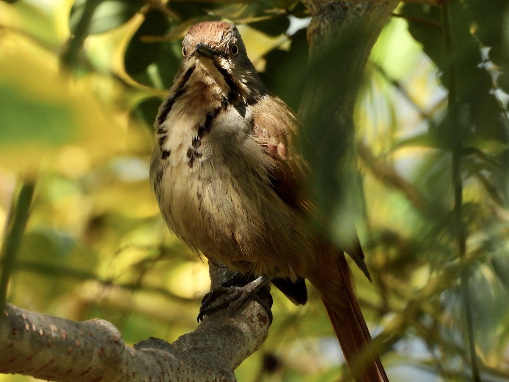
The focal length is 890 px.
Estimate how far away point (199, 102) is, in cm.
34.2
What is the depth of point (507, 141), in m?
0.18
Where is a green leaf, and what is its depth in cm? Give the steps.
Position in the image: (153, 53)
Opposite edges: (153, 10), (153, 87)
Size in the image = 87 - 10 = 77 px
Real size ≈ 2.9 cm
Distance = focal length · real size / size in the image = 890 · 2.9 / 77 = 33.5 cm
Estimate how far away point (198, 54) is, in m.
0.34
